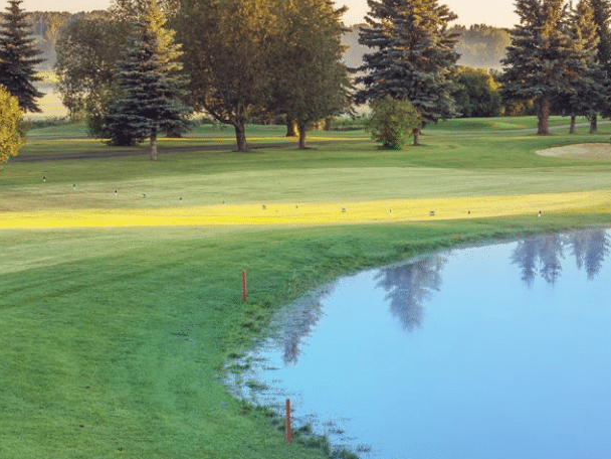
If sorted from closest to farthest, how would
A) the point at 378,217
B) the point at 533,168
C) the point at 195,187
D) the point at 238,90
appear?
the point at 378,217 < the point at 195,187 < the point at 533,168 < the point at 238,90

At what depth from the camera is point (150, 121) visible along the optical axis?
64.9 meters

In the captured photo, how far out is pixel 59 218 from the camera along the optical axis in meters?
36.0

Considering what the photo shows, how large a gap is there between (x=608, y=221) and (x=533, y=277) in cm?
997

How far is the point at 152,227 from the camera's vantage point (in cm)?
3192

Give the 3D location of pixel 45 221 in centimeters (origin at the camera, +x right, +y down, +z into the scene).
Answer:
(-864, -25, 3485)

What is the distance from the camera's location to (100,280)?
22568 mm

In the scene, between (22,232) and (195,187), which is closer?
(22,232)

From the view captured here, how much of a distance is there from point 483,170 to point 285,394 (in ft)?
140

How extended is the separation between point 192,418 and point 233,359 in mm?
4017

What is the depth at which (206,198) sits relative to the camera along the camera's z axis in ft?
144

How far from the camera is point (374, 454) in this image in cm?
1409

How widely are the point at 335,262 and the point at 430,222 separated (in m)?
7.12

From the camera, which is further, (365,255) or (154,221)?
(154,221)

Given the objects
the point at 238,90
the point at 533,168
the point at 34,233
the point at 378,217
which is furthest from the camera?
the point at 238,90

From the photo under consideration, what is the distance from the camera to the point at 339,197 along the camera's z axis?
4422cm

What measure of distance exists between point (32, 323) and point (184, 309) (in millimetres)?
3584

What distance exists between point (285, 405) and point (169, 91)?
5128cm

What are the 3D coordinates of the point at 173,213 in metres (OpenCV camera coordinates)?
(-4.88, -0.58, 38.92)

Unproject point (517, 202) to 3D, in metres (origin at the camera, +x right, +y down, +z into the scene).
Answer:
(8.09, -1.02, 40.91)

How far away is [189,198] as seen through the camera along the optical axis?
44.1 meters

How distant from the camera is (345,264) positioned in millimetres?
28040
